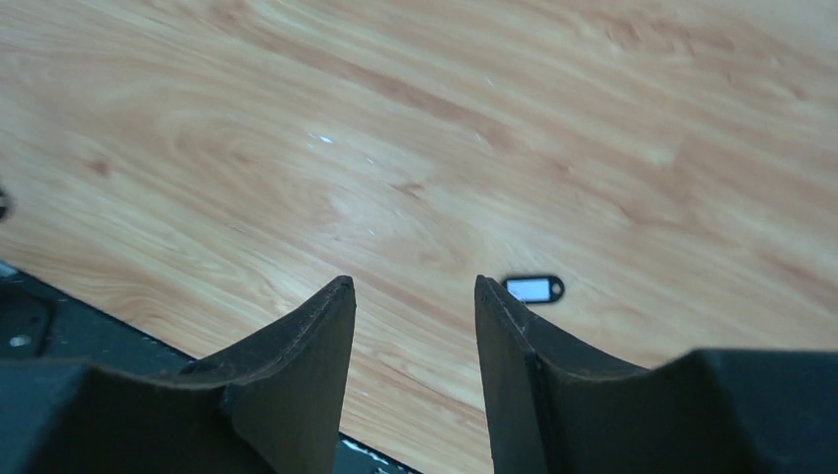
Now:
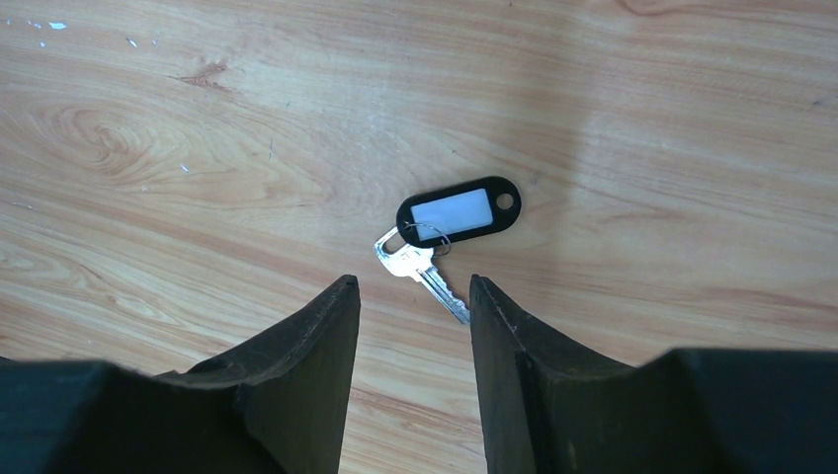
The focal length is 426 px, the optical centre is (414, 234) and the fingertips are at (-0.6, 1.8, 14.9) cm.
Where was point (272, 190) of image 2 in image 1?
[424, 256]
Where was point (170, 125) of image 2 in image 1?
[373, 207]
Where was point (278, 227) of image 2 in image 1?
[419, 278]
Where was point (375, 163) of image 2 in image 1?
[490, 254]
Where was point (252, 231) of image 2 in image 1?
[401, 277]
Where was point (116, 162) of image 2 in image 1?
[325, 218]
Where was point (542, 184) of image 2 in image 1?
[576, 284]
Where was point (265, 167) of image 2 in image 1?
[424, 243]
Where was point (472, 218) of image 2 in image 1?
[538, 294]
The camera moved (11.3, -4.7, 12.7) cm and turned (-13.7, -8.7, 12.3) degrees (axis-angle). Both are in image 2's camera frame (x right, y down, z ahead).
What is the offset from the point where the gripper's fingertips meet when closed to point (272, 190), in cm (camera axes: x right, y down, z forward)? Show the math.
In image 1: (424, 256)
Lens distortion: small
Without the rotation = (424, 256) rotated by (13.7, 8.7, -12.3) degrees = (483, 143)
Parallax in x = 483 - 272 = 211 px
Pixels from centre = 483 - 414 = 69 px
Depth = (focal length * move right - pixels from centre * move ahead) / parallax = (426 * 11.3 - 69 * 12.7) / 211 = (4813.8 - 876.3) / 211 = 3937.5 / 211 = 18.7 cm
Right of the camera = (x - centre x) * depth / focal length = (272 - 414) * 18.7 / 426 = -6.2 cm
Down from the camera = (y - centre y) * depth / focal length = (190 - 234) * 18.7 / 426 = -1.9 cm
Offset = (right, down, depth) - fingertips = (-6.2, -1.9, 18.7) - (-0.6, 1.8, 14.9) = (-5.6, -3.7, 3.8) cm
Between the fingers? no
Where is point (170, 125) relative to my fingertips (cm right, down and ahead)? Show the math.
In image 1: (373, 207)
Lens distortion: small
Without the rotation = (373, 207) rotated by (13.7, 8.7, -12.3) degrees = (421, 105)
Parallax in x = 421 - 170 = 251 px
Pixels from centre = 421 - 414 = 7 px
Depth = (focal length * move right - pixels from centre * move ahead) / parallax = (426 * 11.3 - 7 * 12.7) / 251 = (4813.8 - 88.9) / 251 = 4724.9 / 251 = 18.8 cm
Right of the camera ≈ -10.9 cm
Down from the camera ≈ -4.9 cm
Offset = (right, down, depth) - fingertips = (-10.9, -4.9, 18.8) - (-0.6, 1.8, 14.9) = (-10.3, -6.7, 3.9) cm
Between the fingers? no
